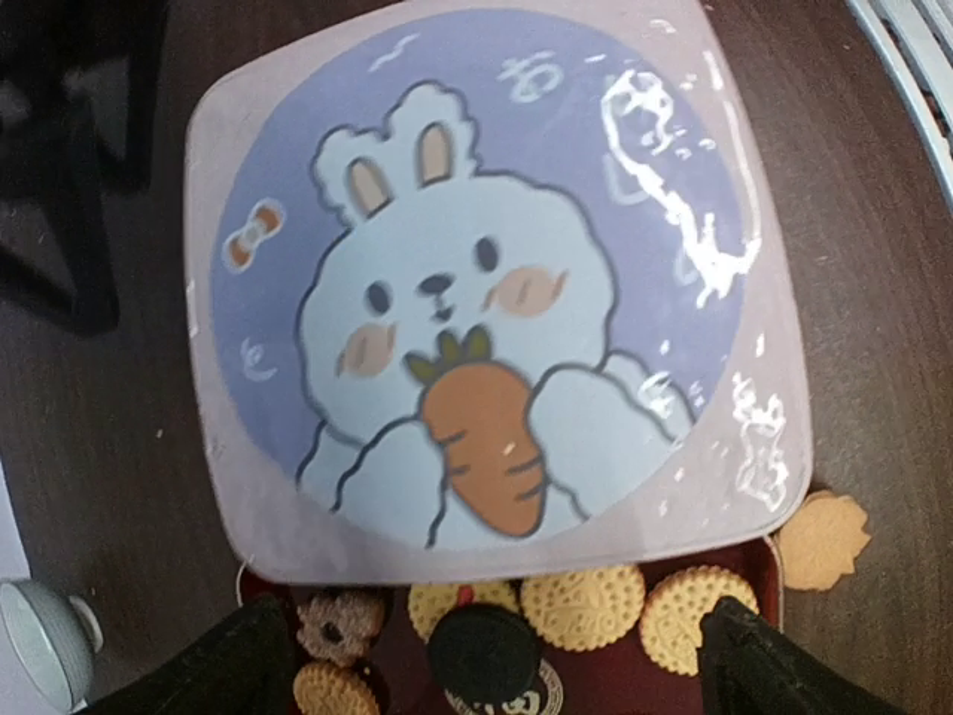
jaw alignment to the round black sandwich cookie near 484,651 ... 0 inches left / 3 inches down.
jaw alignment to the red tray near 606,681 ... 2 inches right / 4 inches down.
Image vertical correction to aim the jaws at the lid near 495,319 ... Up.
the red tray near 606,681 offset from the fingertips along pointing direction ... 2 inches.
the round black sandwich cookie near 484,651 offset from the fingertips along pointing direction ... 2 inches.
